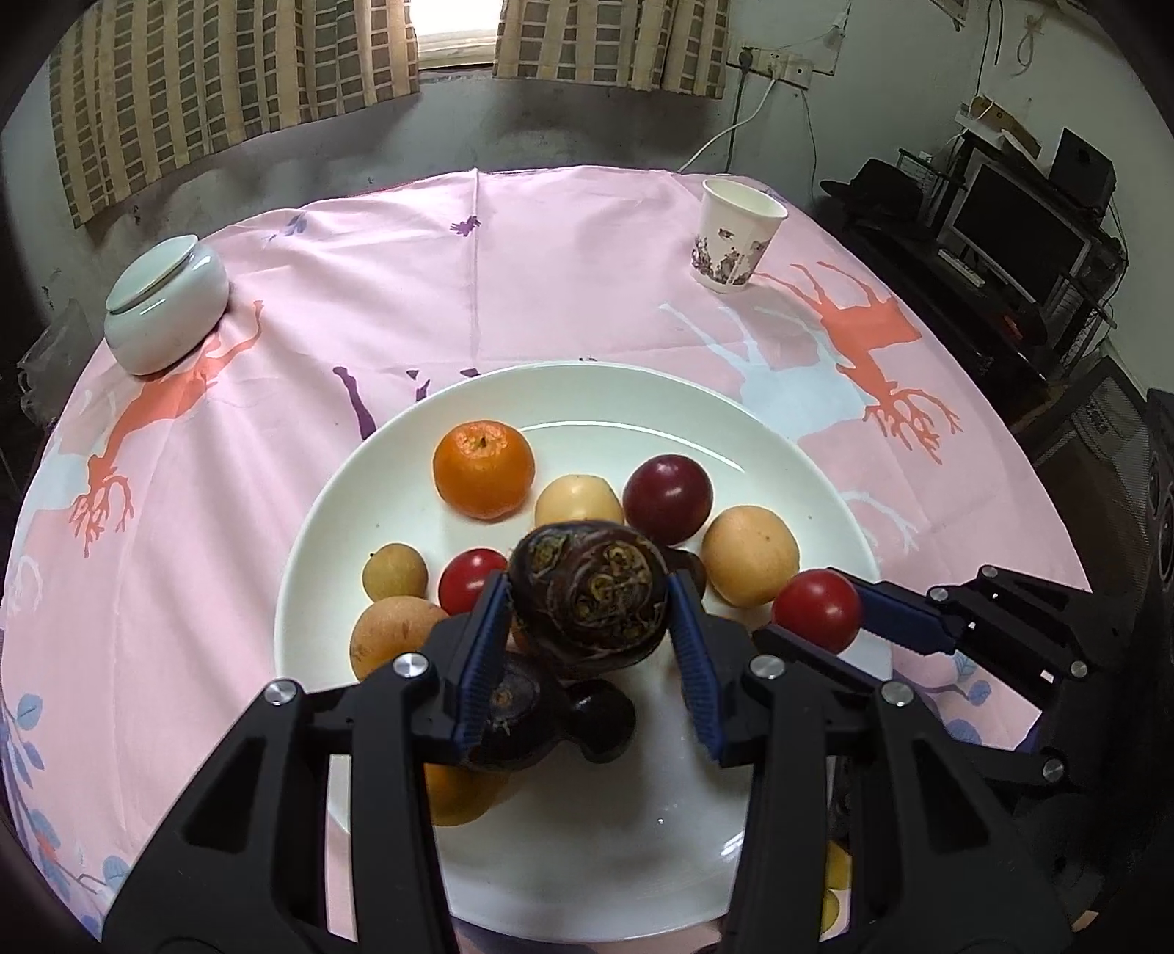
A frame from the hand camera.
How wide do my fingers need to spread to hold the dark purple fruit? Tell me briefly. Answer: 39 mm wide.
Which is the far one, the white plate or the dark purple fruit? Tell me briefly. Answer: My answer is the white plate.
